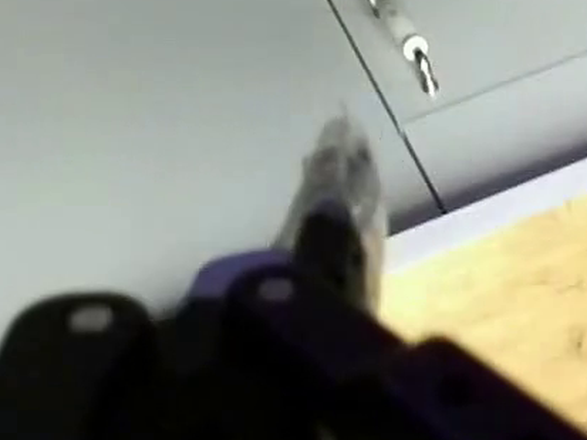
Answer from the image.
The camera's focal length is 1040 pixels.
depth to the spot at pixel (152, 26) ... 82.8 cm.
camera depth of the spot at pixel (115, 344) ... 11.0 cm.
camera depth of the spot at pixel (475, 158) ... 61.6 cm.
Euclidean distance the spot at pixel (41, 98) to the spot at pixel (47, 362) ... 70.9 cm.
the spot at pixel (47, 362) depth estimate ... 10.8 cm.
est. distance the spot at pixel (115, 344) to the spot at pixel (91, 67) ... 71.8 cm.
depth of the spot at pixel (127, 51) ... 80.9 cm.
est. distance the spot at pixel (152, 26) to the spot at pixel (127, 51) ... 3.4 cm.
